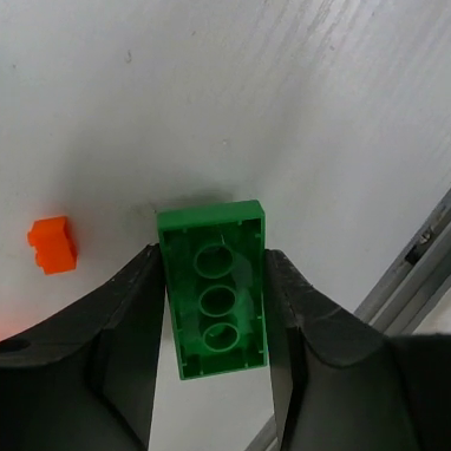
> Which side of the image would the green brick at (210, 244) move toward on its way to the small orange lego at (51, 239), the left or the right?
left
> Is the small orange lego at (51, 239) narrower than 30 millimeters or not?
yes
